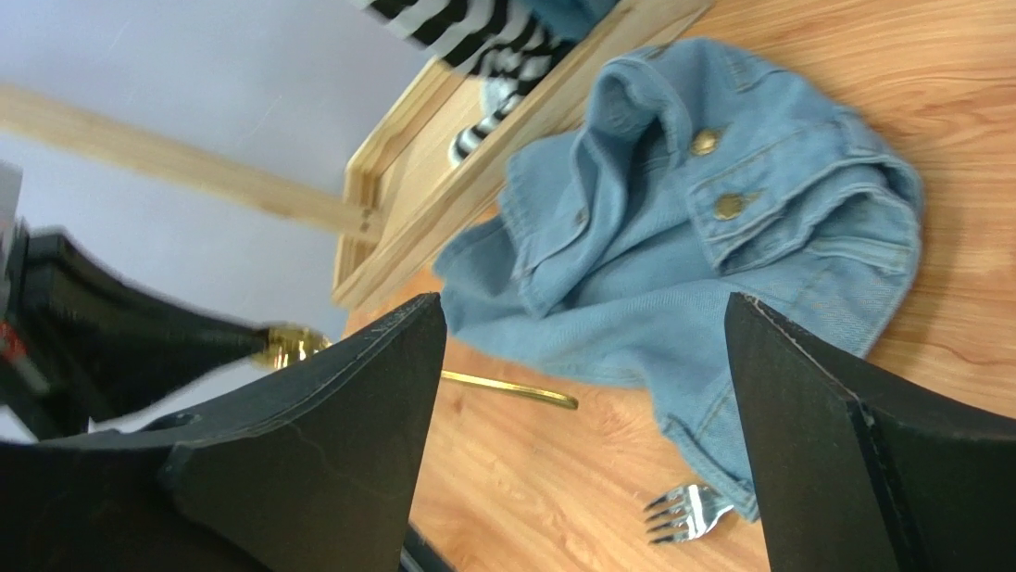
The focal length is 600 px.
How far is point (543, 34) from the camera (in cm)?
48.5
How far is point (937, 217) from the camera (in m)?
0.292
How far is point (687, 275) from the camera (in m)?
0.376
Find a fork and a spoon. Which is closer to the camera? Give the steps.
Fork: pixel (690, 513), depth ~ 33.2 cm
Spoon: pixel (508, 387), depth ~ 50.1 cm
Comparison: 33.2 < 50.1
Answer: fork
